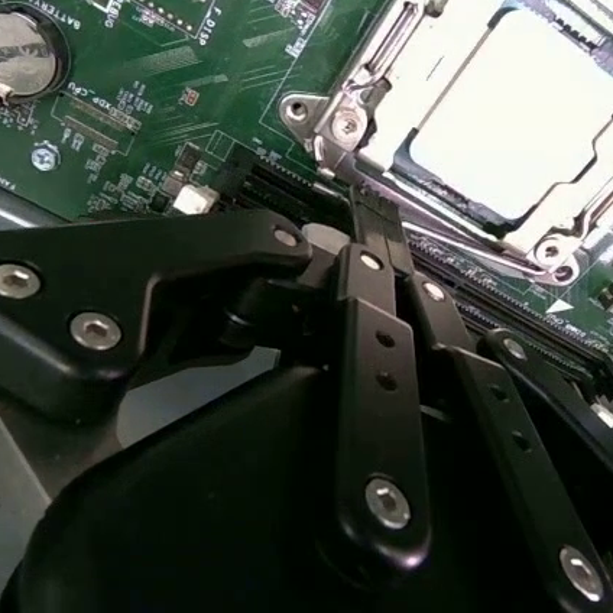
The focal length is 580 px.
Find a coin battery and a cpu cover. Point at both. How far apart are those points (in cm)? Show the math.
Coin battery: at (16, 48), depth: about 13.6 cm
Cpu cover: at (424, 20), depth: about 13.2 cm
Offset in the image plane: about 9.7 cm
Depth offset = 13.6 - 13.2 = 0.4 cm
Total distance = sqrt(offset in the image plane^2 + depth offset^2) = sqrt(9.7^2 + 0.4^2) = 9.7 cm
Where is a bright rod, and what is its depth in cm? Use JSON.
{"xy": [480, 243], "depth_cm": 16.5}
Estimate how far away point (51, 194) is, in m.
0.161
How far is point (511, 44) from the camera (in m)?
0.133
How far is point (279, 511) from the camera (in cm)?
6.8
